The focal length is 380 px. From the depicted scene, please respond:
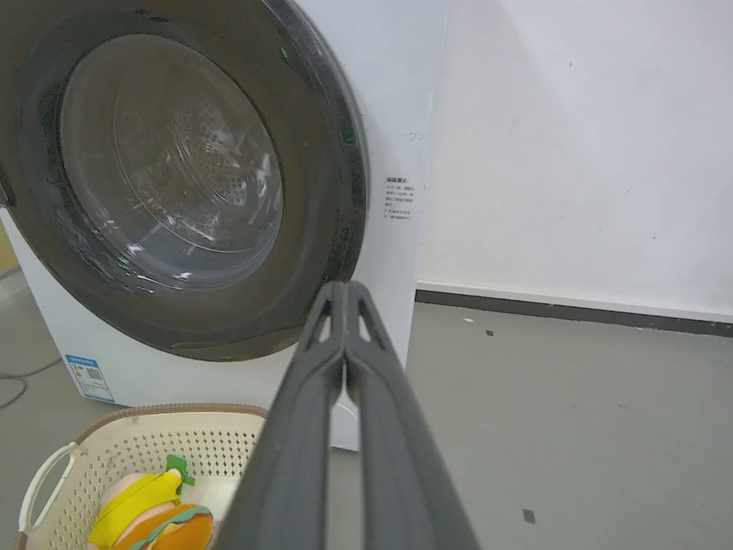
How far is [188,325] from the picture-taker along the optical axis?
0.49 meters

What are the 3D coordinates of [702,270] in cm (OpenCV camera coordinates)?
(79.5, -1.0, 91.6)

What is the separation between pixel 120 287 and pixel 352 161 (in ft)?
1.25

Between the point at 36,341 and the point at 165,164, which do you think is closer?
the point at 165,164

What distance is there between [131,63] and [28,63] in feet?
0.35

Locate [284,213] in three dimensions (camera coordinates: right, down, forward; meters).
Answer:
(-0.091, -0.067, 0.404)

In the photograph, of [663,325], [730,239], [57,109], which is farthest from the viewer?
[663,325]

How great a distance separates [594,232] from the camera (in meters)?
0.90

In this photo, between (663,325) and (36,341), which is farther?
(663,325)

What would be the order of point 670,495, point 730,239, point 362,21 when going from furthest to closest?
1. point 730,239
2. point 670,495
3. point 362,21

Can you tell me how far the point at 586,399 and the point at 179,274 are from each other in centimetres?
81.0

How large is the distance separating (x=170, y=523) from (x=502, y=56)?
961 millimetres

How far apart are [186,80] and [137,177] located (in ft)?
0.54

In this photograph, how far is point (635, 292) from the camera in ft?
3.17

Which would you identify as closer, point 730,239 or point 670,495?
point 670,495

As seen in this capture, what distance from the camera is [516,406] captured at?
0.77 m

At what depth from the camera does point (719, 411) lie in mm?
771

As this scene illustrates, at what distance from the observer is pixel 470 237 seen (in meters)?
0.95

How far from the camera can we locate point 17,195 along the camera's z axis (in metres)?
0.43

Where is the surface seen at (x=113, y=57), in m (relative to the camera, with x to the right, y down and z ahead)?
(-0.279, -0.241, 0.381)

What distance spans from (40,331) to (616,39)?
4.762 feet

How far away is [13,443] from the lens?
61.3cm

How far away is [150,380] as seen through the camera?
0.61m
